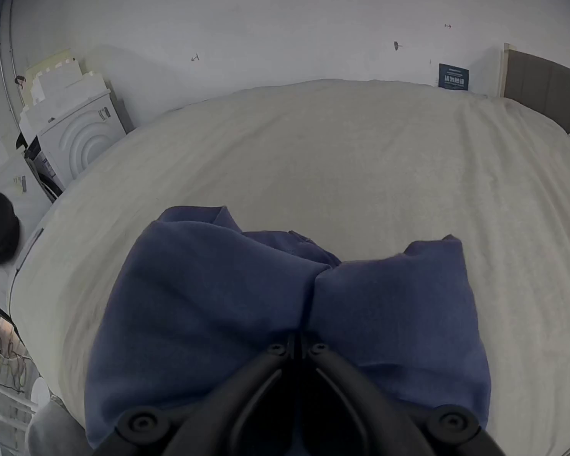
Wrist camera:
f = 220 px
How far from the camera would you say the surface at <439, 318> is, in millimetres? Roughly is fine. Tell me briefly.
It's about 82 millimetres away.
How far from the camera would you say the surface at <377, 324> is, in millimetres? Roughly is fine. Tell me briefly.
It's about 87 millimetres away.
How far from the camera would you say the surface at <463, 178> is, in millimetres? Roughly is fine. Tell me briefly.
It's about 184 millimetres away.
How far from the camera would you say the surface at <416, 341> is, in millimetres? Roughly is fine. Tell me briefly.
It's about 77 millimetres away.
